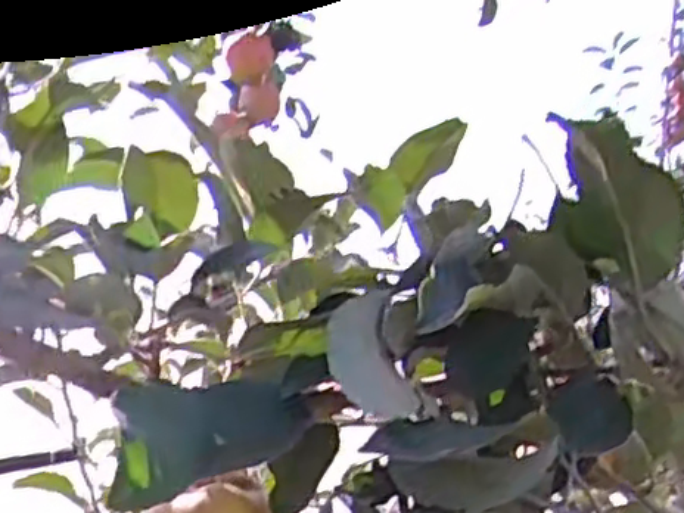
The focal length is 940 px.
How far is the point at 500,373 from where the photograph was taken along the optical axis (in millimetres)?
369

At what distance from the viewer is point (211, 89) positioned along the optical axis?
1447 millimetres

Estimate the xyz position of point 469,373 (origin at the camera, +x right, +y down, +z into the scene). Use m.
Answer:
(0.050, 0.046, 0.369)

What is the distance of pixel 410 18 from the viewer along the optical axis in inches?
56.93

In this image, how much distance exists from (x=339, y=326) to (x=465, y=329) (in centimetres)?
5.6

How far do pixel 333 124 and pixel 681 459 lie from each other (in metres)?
1.02

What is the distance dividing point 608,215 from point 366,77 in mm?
1139

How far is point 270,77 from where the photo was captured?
1404 mm

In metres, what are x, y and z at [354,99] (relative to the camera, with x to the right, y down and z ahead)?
(0.019, -0.243, 1.460)

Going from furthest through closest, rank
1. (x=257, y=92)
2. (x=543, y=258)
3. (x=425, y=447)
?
1. (x=257, y=92)
2. (x=543, y=258)
3. (x=425, y=447)

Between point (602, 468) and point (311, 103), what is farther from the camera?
point (311, 103)

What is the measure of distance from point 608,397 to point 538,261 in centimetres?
6.4

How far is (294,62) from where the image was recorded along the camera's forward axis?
143.4 centimetres

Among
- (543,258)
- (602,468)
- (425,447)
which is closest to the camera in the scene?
(425,447)

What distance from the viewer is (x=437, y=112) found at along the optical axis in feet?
4.89

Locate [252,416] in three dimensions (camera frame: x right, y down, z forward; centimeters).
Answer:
(-3.3, 5.9, 34.9)

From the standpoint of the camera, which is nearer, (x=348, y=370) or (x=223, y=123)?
(x=348, y=370)

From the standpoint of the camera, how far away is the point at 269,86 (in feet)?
4.63

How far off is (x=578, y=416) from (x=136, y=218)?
0.19 m

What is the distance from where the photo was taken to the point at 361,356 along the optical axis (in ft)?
1.12

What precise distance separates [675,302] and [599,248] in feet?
0.15

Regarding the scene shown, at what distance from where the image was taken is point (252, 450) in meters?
0.34
